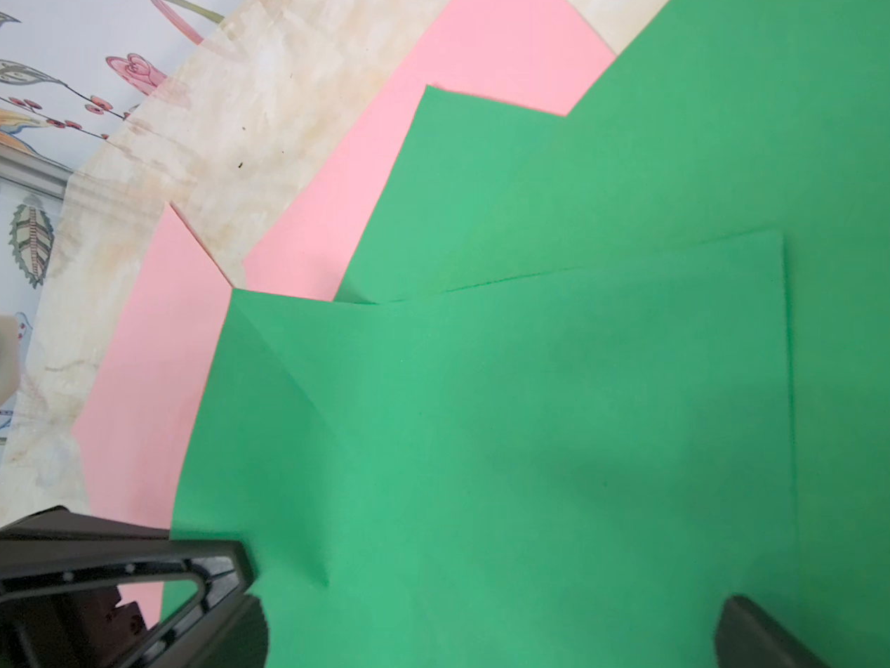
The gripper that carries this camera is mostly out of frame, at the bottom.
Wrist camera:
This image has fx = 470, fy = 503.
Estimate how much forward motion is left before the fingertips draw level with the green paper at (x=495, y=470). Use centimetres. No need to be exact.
4 centimeters from the fingertips.
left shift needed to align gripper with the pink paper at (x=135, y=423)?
Yes.
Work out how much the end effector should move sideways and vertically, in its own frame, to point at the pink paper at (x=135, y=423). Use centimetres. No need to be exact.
Move the gripper 23 centimeters left and 8 centimeters down.
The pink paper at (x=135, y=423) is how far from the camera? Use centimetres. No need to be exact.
About 30 centimeters.
